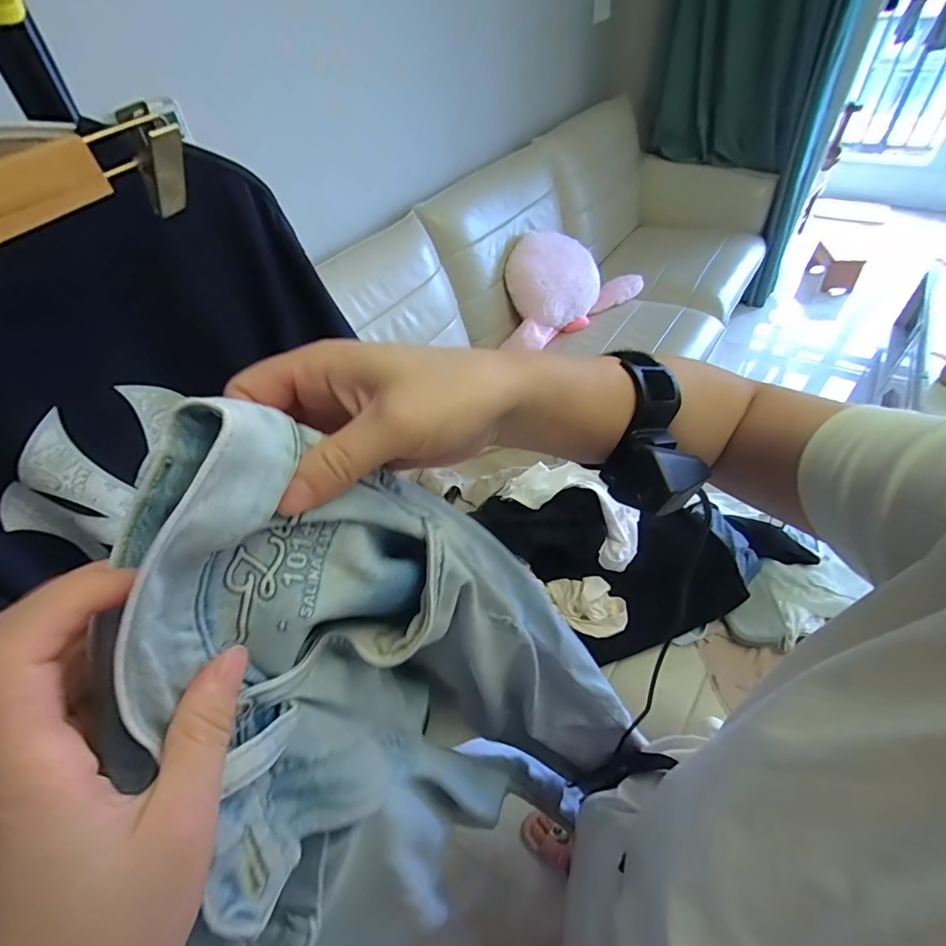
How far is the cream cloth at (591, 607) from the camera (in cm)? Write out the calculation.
Edges: (563, 578), (616, 634)
True size ≈ 16.4 cm
Apparent size = √((616 − 563)² + (634 − 578)²) = 77 px
Focal length ≈ 490 px
Distance from the camera = focal length × true size / apparent size = 490 × 16.4 / 77 = 104.4 cm
